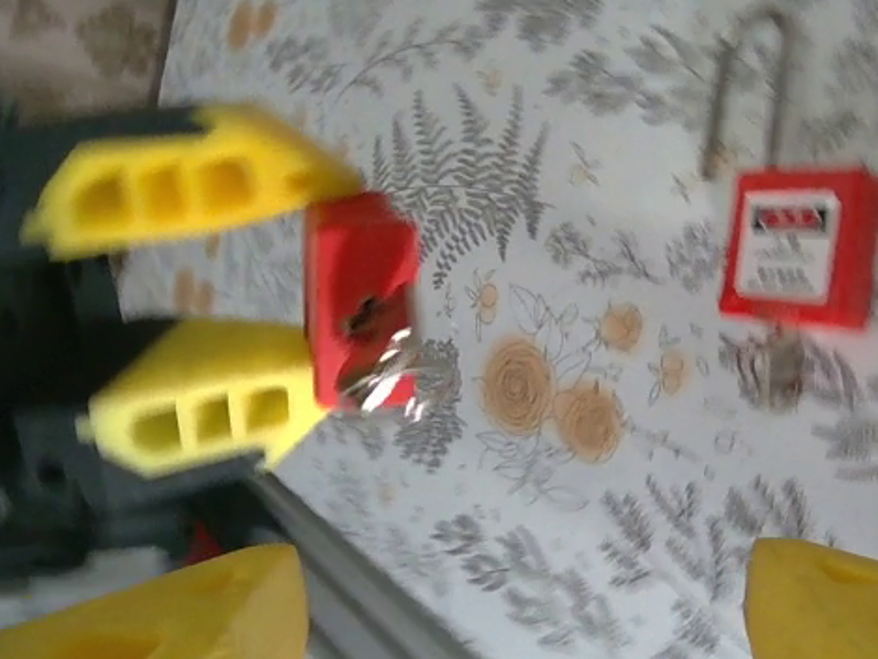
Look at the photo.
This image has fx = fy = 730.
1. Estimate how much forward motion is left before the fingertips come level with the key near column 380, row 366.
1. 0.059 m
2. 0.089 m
1.
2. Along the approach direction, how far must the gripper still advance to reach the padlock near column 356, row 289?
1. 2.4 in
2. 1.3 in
1.
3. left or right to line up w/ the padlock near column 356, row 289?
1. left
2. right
1.
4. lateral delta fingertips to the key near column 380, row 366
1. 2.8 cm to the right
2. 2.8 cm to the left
2.
